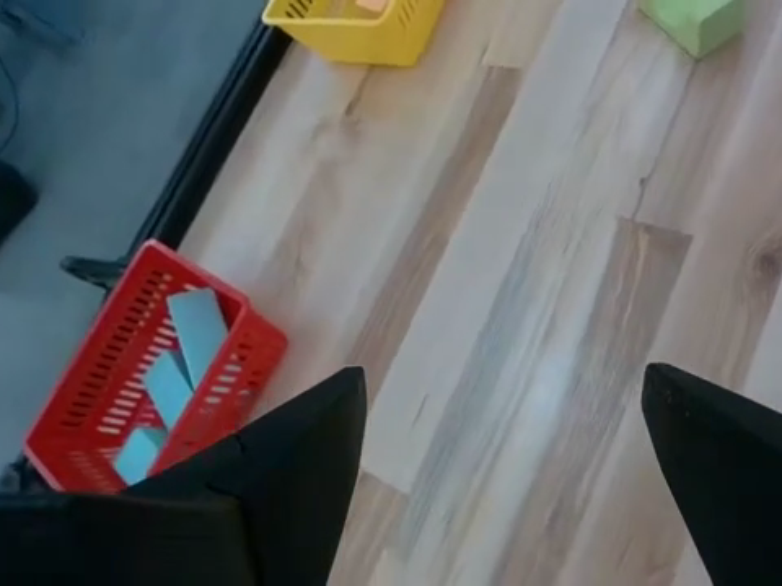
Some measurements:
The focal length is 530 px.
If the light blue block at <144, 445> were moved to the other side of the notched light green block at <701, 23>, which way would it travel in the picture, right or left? right
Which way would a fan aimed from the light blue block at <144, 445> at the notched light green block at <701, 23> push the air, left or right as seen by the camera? right
